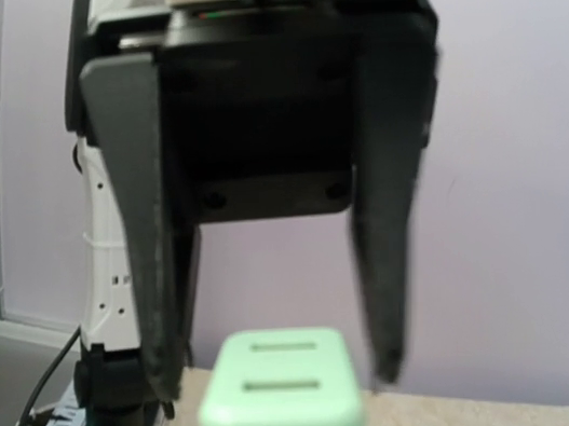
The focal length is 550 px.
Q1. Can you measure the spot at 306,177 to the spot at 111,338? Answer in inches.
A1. 15.2in.

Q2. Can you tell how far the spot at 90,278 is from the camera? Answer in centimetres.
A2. 49.4cm.

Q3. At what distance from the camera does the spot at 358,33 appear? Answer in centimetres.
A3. 13.1cm.

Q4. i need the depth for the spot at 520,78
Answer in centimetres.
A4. 65.5cm.

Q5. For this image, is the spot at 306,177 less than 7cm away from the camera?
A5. No.

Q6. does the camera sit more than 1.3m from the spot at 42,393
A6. No.

